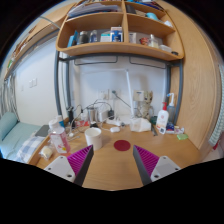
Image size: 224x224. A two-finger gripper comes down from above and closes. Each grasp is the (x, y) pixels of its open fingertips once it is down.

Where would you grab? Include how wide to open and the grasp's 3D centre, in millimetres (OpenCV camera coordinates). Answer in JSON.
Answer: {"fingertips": [[109, 130], [120, 129]], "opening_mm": 71, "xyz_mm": [18, 119, 549]}

